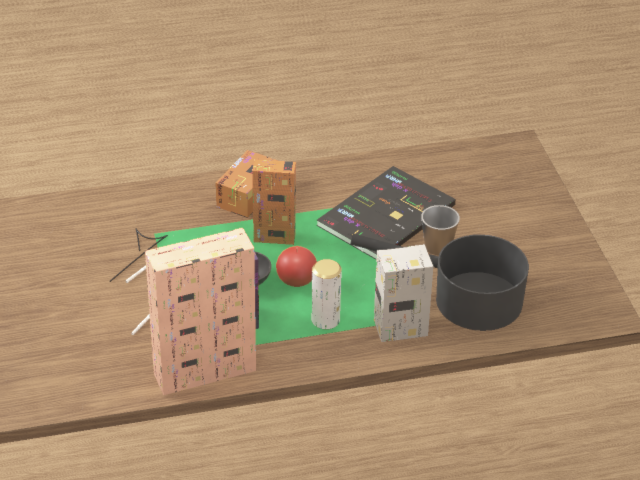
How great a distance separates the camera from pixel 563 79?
4.981m

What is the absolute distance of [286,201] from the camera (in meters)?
3.120

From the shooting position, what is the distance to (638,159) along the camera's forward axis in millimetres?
4671

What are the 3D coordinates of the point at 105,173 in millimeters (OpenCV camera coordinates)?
(-610, -189, 4584)

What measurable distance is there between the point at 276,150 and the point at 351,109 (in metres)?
0.305

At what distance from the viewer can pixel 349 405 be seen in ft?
12.784

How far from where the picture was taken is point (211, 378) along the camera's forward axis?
288.6 cm

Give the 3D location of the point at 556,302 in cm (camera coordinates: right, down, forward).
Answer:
(45.1, 11.9, 307.2)

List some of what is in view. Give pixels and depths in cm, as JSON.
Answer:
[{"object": "book", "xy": [384, 210], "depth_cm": 325.4}, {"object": "box", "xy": [202, 310], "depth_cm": 277.4}]

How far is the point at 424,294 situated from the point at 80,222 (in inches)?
29.57

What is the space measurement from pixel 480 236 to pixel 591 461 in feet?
3.052

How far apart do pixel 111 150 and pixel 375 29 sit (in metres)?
1.026

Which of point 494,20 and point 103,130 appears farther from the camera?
point 494,20

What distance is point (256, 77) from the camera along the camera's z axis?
4.965 meters

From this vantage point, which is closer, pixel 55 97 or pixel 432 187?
pixel 432 187

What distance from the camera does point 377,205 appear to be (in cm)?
326.6

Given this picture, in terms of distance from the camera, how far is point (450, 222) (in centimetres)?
317.8

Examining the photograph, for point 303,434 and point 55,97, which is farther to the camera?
point 55,97
